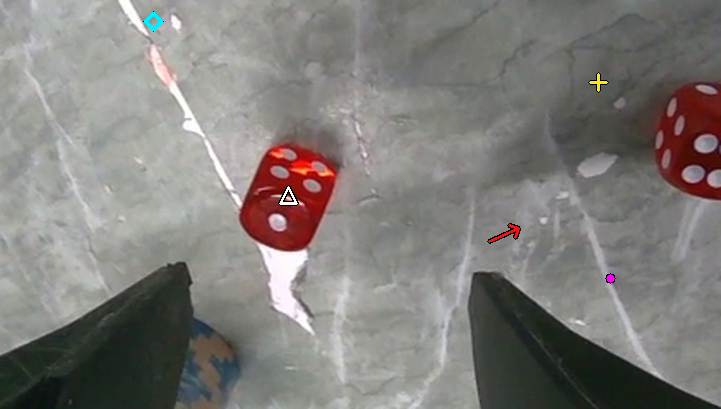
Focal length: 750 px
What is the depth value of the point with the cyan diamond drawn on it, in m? about 0.161 metres
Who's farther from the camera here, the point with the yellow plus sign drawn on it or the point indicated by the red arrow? the point indicated by the red arrow
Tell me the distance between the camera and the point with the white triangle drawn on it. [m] about 0.161 metres
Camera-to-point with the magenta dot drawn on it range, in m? about 0.181 metres
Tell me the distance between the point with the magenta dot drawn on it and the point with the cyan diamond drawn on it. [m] about 0.122 metres
